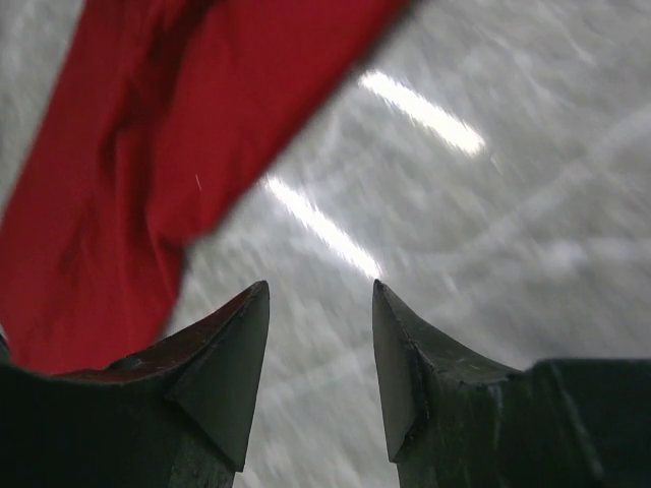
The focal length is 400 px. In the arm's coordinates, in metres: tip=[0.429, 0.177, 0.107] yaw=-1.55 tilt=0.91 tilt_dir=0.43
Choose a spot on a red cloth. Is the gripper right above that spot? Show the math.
Red cloth: pixel (179, 92)
Where the gripper would land: (400, 264)
Gap right in the picture ≈ -0.167 m
Gap up in the picture ≈ 0.119 m
Picture right, in the arm's axes = (cos(yaw), sin(yaw)) = (cos(-1.55), sin(-1.55)) = (0.021, -1.000)
Picture up, in the arm's axes = (-sin(yaw), cos(yaw)) = (1.000, 0.021)
Move = gap right × picture right + gap up × picture up = -0.167 × (0.021, -1.000) + 0.119 × (1.000, 0.021) = (0.115, 0.169) m
New position = tip + move = (0.429, 0.177) + (0.115, 0.169) = (0.544, 0.346) m
Distance to move = √(0.115² + 0.169²) = 0.204 m
Lined up (within 0.02 m)? 0.204 ≥ 0.02, so no
